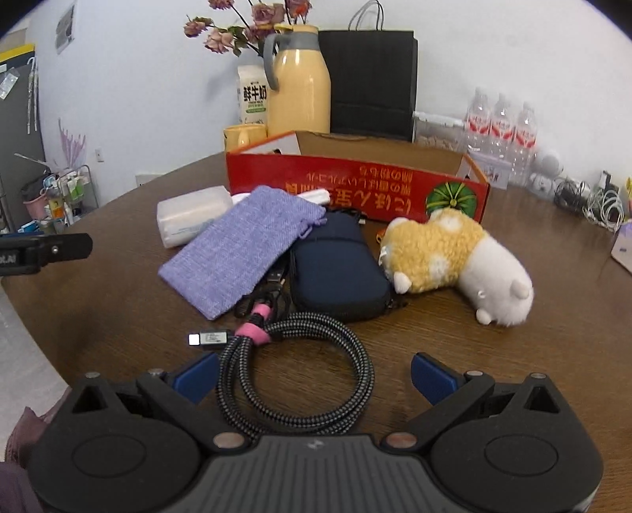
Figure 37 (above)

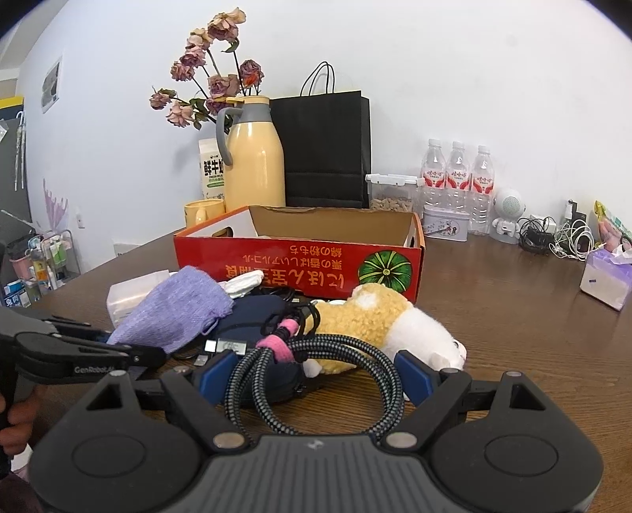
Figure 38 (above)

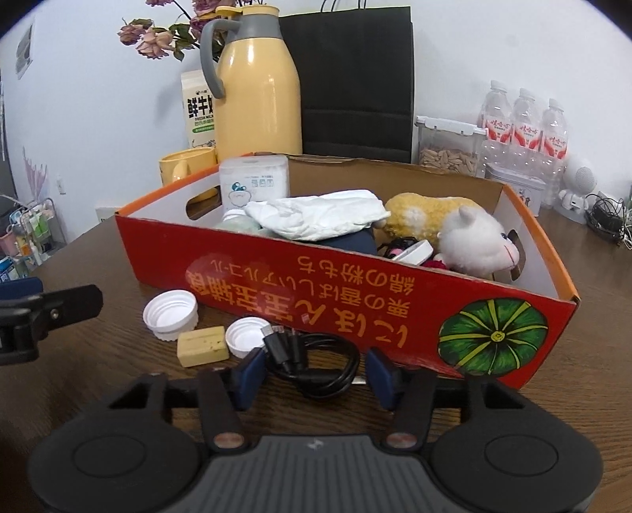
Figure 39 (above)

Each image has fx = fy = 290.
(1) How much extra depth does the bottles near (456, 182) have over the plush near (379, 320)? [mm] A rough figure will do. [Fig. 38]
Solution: 395
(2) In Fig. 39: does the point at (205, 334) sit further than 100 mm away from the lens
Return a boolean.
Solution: True
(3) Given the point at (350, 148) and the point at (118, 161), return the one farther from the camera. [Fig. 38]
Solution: point at (118, 161)
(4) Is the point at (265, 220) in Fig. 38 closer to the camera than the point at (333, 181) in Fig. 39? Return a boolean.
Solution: False
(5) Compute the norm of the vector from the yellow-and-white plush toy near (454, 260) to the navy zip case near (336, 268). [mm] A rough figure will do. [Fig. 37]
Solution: 93
